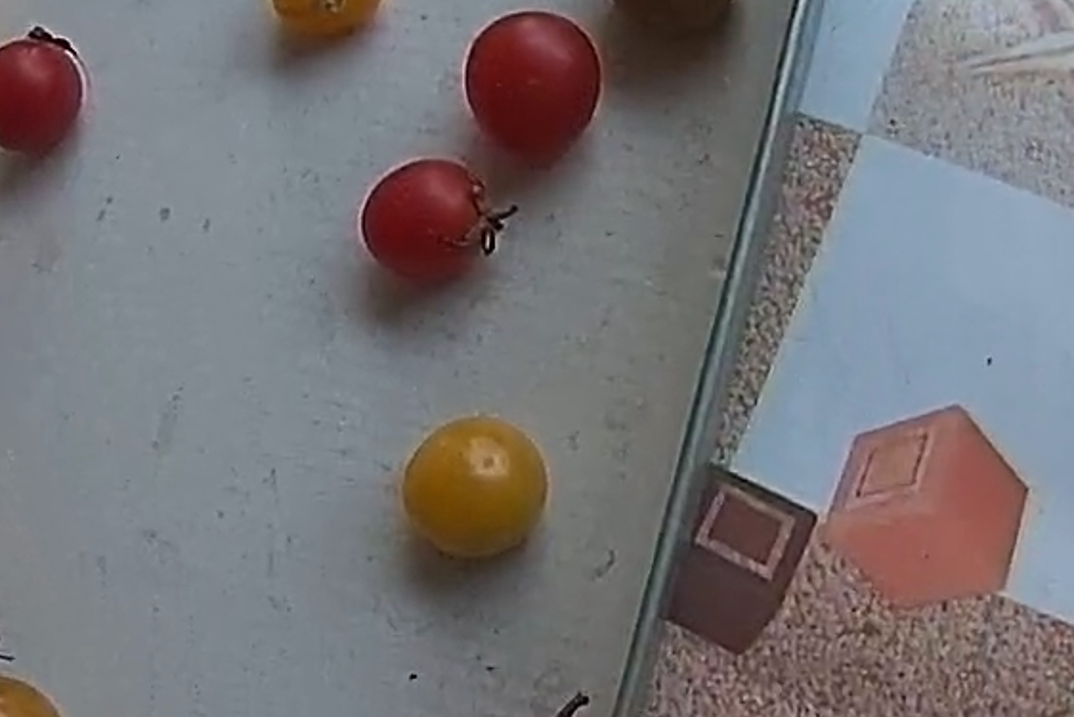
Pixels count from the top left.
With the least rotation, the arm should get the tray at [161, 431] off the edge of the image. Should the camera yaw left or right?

right

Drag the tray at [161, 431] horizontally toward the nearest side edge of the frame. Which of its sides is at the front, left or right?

left

